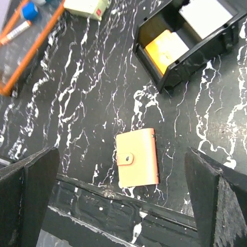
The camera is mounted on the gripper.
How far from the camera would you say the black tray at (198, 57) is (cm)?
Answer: 37.8
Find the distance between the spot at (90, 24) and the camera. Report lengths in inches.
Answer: 22.9
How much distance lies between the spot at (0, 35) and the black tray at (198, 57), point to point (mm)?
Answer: 692
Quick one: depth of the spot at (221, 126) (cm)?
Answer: 38.1
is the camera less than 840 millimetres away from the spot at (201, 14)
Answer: Yes.
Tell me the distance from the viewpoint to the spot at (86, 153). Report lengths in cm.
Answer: 50.4
